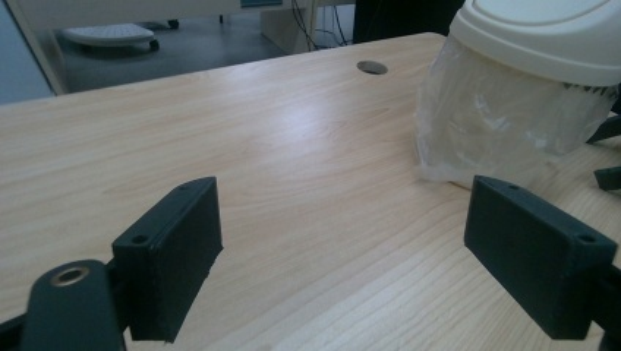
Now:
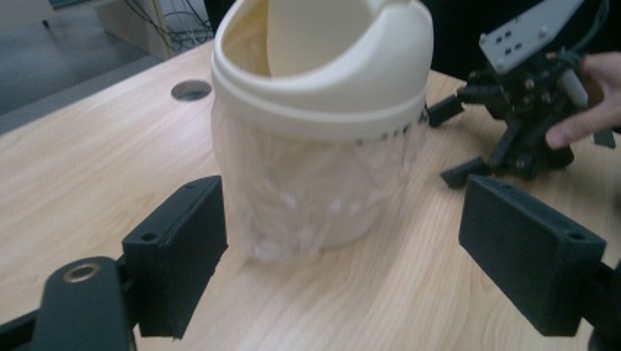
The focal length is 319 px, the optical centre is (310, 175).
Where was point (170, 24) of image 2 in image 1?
[316, 37]
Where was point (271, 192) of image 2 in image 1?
[474, 116]
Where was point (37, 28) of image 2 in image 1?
[214, 21]
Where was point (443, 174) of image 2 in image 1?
[598, 172]
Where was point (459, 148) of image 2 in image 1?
[614, 163]
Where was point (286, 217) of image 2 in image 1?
[471, 144]
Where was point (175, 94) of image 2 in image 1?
[359, 67]
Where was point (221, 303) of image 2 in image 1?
[396, 198]
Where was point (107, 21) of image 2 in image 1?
[266, 25]
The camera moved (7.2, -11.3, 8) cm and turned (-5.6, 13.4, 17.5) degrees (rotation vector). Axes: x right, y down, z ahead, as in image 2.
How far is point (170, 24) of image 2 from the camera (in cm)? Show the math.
Match in image 1: (316, 37)
Lens distortion: small
Without the rotation = (316, 37) rotated by (5.6, -13.4, -17.5) degrees = (188, 9)
Disparity in x = 188 - 170 = 18 px
Pixels from centre = 188 - 310 = -122 px
Depth = (focal length * move right - pixels from centre * move ahead) / disparity = (319 * 7.2 - (-122) * 8) / 18 = (2296.8 - (-976)) / 18 = 3272.8 / 18 = 181.8 cm
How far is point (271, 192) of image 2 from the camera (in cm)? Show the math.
Match in image 1: (474, 116)
Lens distortion: small
Without the rotation = (474, 116) rotated by (5.6, -13.4, -17.5) degrees = (365, 56)
Disparity in y = 56 - 192 = -136 px
Pixels from centre = 56 - 175 = -119 px
Depth = (focal length * move down - pixels from centre * move ahead) / disparity = (319 * (-11.3) - (-119) * 8) / (-136) = (-3604.7 - (-952)) / (-136) = -2652.7 / (-136) = 19.5 cm
